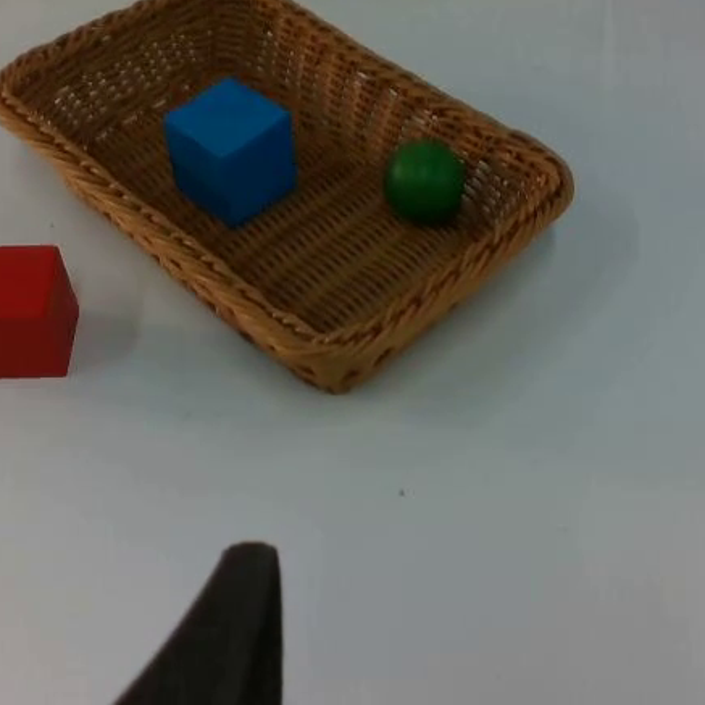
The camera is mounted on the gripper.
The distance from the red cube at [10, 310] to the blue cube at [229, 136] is 14.3 centimeters.
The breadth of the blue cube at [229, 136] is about 7.5 centimeters.
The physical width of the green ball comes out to 4.0 centimeters.
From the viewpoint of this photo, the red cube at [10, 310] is 45.7 centimeters away.
